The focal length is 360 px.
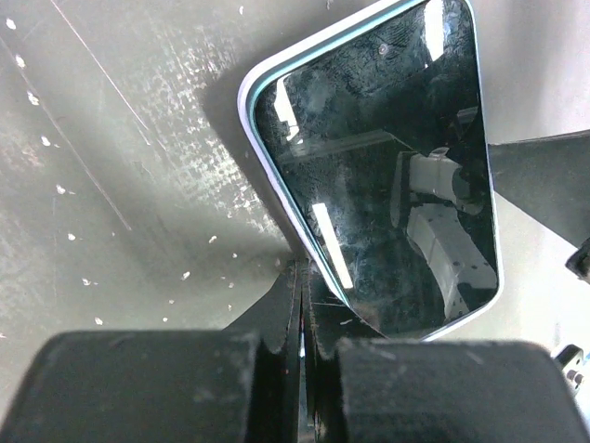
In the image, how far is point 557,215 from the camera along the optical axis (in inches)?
5.92

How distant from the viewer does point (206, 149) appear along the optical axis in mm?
119

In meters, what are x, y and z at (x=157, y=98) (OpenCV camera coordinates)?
(-0.041, -0.036, 0.107)

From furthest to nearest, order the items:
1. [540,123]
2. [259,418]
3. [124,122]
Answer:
[540,123]
[124,122]
[259,418]

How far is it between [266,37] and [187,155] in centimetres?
4.6

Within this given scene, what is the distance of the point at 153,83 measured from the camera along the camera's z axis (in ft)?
0.35

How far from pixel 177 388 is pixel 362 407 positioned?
16 millimetres

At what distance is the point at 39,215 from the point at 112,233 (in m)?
0.02

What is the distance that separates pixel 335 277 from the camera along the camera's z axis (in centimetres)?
14.6

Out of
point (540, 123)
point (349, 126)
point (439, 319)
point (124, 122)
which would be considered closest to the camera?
point (124, 122)

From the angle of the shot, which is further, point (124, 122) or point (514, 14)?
point (514, 14)

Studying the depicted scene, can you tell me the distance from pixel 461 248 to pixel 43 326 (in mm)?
149

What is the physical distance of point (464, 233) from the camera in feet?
0.46

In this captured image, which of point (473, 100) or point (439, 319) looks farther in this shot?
point (439, 319)

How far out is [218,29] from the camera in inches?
4.31

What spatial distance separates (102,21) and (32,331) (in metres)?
0.09

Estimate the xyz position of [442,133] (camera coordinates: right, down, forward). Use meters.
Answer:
(0.051, -0.031, 0.125)

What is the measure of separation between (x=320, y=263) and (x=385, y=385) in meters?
0.11

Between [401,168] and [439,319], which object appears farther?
[439,319]

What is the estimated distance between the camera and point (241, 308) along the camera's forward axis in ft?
0.47

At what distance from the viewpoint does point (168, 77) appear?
10.7 cm

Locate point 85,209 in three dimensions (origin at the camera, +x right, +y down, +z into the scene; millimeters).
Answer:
(-62, -4, 107)

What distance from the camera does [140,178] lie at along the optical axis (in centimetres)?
11.2
